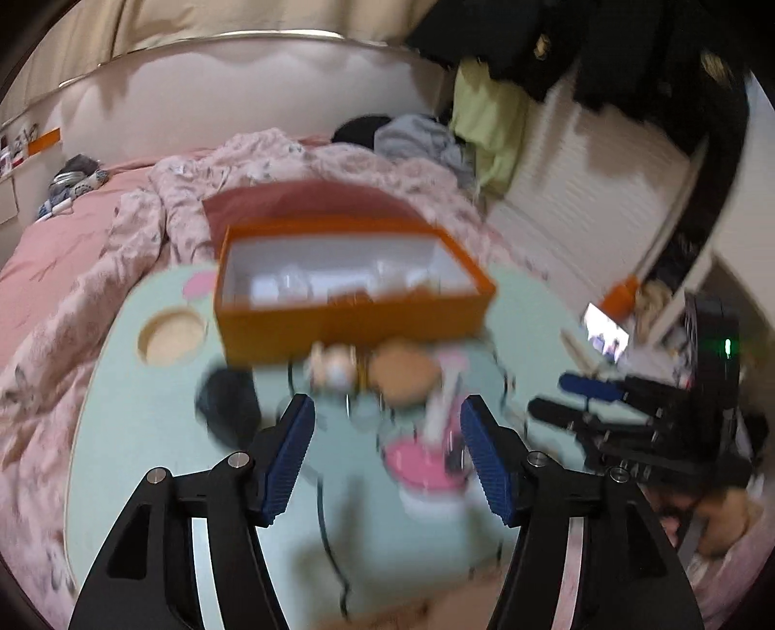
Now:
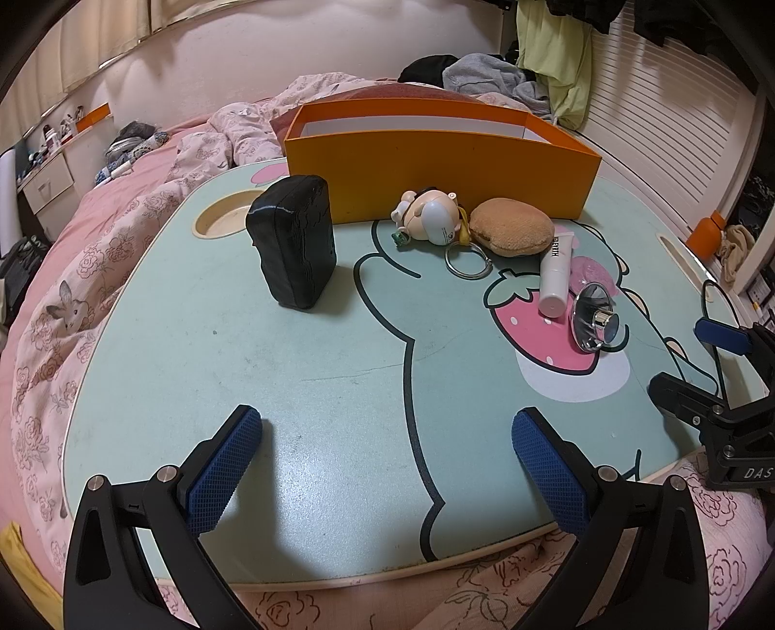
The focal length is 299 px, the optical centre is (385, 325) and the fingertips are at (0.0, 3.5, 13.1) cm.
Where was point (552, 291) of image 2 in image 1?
[431, 437]
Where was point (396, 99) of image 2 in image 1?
[317, 218]
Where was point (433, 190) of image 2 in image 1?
[338, 346]
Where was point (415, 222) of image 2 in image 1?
[322, 382]
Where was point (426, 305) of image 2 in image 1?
[331, 442]
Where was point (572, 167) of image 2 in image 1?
[464, 307]
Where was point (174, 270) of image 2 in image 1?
[127, 397]
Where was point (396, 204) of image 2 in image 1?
[307, 353]
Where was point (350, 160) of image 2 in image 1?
[270, 324]
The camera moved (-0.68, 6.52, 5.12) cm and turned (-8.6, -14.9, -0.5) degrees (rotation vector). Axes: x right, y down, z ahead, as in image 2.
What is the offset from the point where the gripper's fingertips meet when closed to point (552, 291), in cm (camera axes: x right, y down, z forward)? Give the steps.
Same point in image 1: (431, 437)
Lens distortion: too large to triangulate
Estimated depth: about 13.8 cm
Right of the camera: about 8.8 cm
Down from the camera: about -1.7 cm
From the fingertips = (right, down, depth) - fingertips = (8.8, -1.7, 13.8) - (0.0, 3.5, 13.1) = (8.8, -5.2, 0.7) cm
Between the fingers? no
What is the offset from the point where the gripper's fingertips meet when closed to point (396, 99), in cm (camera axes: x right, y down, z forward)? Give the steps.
Same point in image 1: (317, 218)
Lens distortion: too large to triangulate
Estimated depth: about 22.3 cm
Right of the camera: about 1.0 cm
Down from the camera: about -21.3 cm
From the fingertips = (right, down, depth) - fingertips = (1.0, -21.3, 22.3) - (0.0, 3.5, 13.1) = (1.0, -24.8, 9.2) cm
Between the fingers? no
